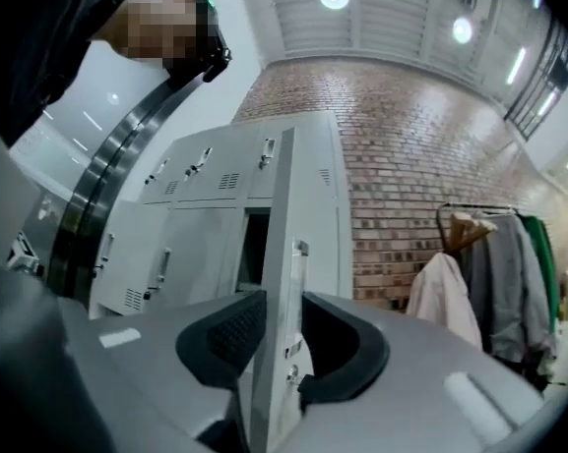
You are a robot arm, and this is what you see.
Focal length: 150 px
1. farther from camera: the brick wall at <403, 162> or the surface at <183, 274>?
The brick wall at <403, 162>.
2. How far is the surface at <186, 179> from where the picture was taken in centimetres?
Approximately 52.8 cm.
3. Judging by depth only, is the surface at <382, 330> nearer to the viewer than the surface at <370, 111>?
Yep.
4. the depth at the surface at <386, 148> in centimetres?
Approximately 95.2 cm.
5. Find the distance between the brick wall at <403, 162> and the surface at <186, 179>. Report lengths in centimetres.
Approximately 138.5 cm.
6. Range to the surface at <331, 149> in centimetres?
Approximately 45.3 cm.
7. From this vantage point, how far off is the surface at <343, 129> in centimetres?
Approximately 109.9 cm.
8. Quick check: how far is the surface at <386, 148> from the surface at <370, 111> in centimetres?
Approximately 61.4 cm.
